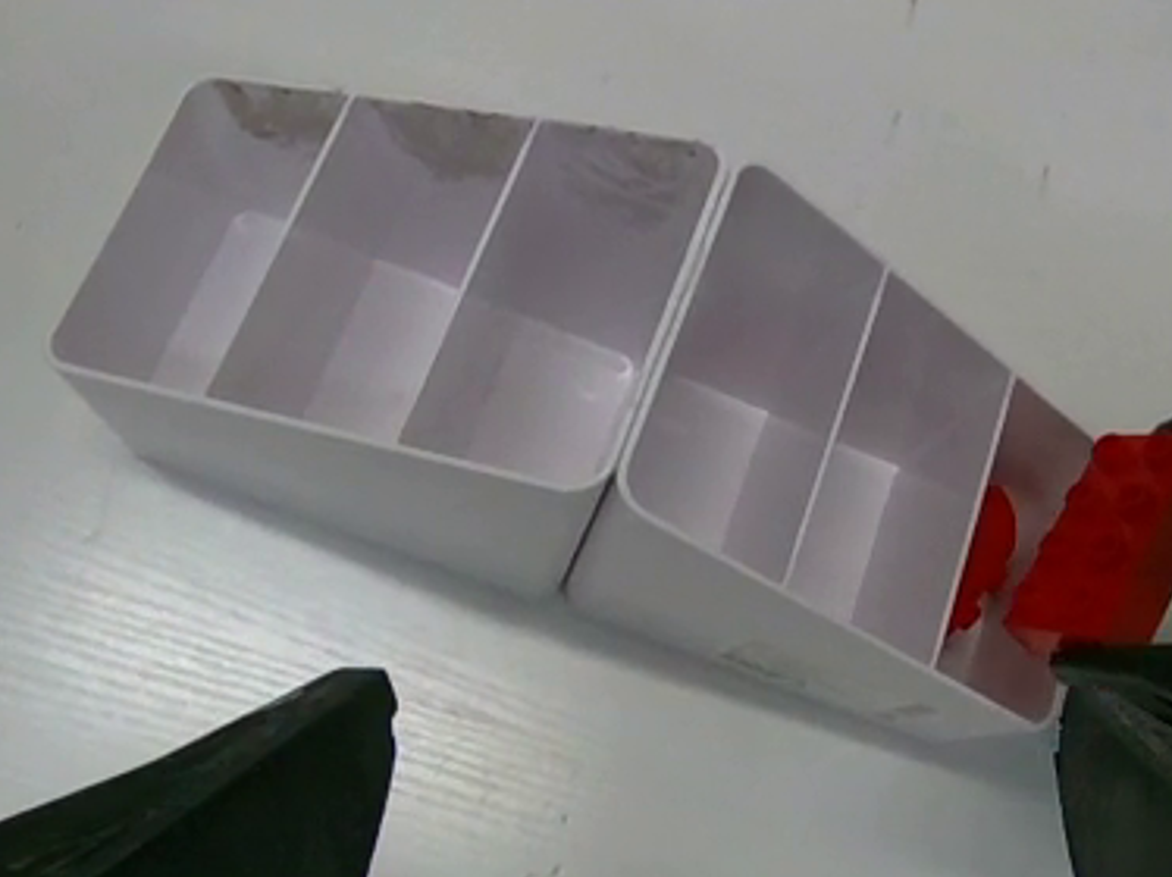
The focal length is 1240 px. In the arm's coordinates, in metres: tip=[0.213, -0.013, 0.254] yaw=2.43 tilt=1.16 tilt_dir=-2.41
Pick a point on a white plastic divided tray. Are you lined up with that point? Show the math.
White plastic divided tray: at (512, 349)
Where the gripper would land if lowered straight down: (530, 819)
Gap right in the image ≈ -0.015 m
Gap up in the image ≈ 0.151 m
Image right, in the arm's axes = (cos(yaw), sin(yaw)) = (cos(2.43), sin(2.43)) = (-0.757, 0.653)
Image up, in the arm's axes = (-sin(yaw), cos(yaw)) = (-0.653, -0.757)
Move = gap right × image right + gap up × image up = -0.015 × (-0.757, 0.653) + 0.151 × (-0.653, -0.757) = (-0.087, -0.124) m
New position = tip + move = (0.213, -0.013) + (-0.087, -0.124) = (0.126, -0.137) m
Length of the move = √((-0.087)² + (-0.124)²) = 0.151 m
Lined up (within 0.02 m)? 0.151 ≥ 0.02, so no
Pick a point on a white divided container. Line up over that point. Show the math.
White divided container: at (380, 317)
Where the gripper would land if lowered straight down: (530, 819)
Gap right in the image ≈ -0.057 m
Gap up in the image ≈ 0.155 m
Image right, in the arm's axes = (cos(yaw), sin(yaw)) = (cos(2.43), sin(2.43)) = (-0.757, 0.653)
Image up, in the arm's axes = (-sin(yaw), cos(yaw)) = (-0.653, -0.757)
Move = gap right × image right + gap up × image up = -0.057 × (-0.757, 0.653) + 0.155 × (-0.653, -0.757) = (-0.058, -0.155) m
New position = tip + move = (0.213, -0.013) + (-0.058, -0.155) = (0.155, -0.168) m
Length of the move = √((-0.058)² + (-0.155)²) = 0.165 m
Lined up to begin with (within 0.02 m)? 0.165 ≥ 0.02, so no
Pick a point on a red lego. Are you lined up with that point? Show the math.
Red lego: at (1120, 546)
Where the gripper would land if lowered straight down: (530, 819)
Gap right in the image ≈ 0.132 m
Gap up in the image ≈ 0.063 m
Image right, in the arm's axes = (cos(yaw), sin(yaw)) = (cos(2.43), sin(2.43)) = (-0.757, 0.653)
Image up, in the arm's axes = (-sin(yaw), cos(yaw)) = (-0.653, -0.757)
Move = gap right × image right + gap up × image up = 0.132 × (-0.757, 0.653) + 0.063 × (-0.653, -0.757) = (-0.141, 0.039) m
New position = tip + move = (0.213, -0.013) + (-0.141, 0.039) = (0.072, 0.026) m
Length of the move = √((-0.141)² + 0.039²) = 0.146 m
Lined up (within 0.02 m)? 0.146 ≥ 0.02, so no
